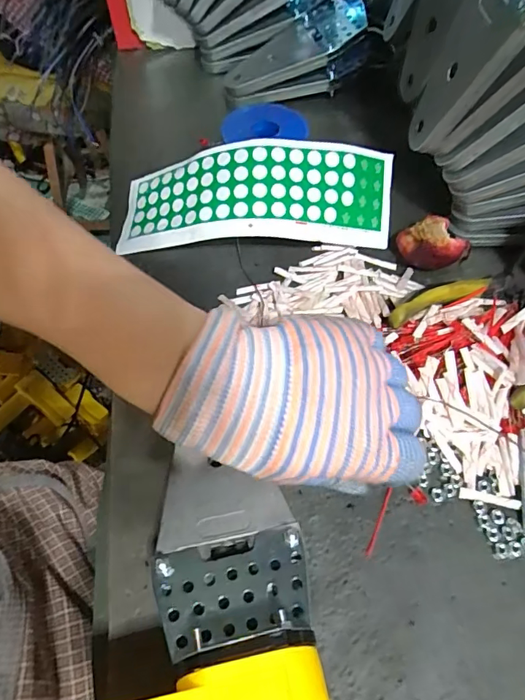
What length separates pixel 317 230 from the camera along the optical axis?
0.337m

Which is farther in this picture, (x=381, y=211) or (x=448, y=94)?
(x=381, y=211)

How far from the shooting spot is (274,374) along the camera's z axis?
201 millimetres

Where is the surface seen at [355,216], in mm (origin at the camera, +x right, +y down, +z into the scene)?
(68, -98, 345)

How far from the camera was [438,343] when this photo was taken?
0.302 metres

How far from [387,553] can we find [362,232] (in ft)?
0.725

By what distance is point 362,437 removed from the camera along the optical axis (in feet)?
0.634

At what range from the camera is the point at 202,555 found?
8.68 inches

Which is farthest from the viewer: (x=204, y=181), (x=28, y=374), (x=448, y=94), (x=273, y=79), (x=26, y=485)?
(x=28, y=374)

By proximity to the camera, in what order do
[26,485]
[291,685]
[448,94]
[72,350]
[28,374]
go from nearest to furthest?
1. [291,685]
2. [72,350]
3. [448,94]
4. [26,485]
5. [28,374]

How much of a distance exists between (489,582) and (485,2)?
30.9 cm

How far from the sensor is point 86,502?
15.80 inches

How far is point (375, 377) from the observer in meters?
0.207

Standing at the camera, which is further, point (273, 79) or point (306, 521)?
point (273, 79)

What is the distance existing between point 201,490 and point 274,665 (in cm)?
8.5

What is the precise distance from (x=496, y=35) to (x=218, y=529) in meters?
0.293

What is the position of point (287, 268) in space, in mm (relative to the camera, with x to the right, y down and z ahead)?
(18, -60, 347)

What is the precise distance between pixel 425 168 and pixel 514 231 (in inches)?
5.21

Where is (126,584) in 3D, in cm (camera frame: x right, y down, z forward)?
(-6.8, 11.8, 23.5)

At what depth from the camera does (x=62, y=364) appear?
99.1cm

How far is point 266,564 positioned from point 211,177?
0.254m

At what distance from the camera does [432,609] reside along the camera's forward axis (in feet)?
0.748

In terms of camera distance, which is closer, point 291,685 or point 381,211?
point 291,685
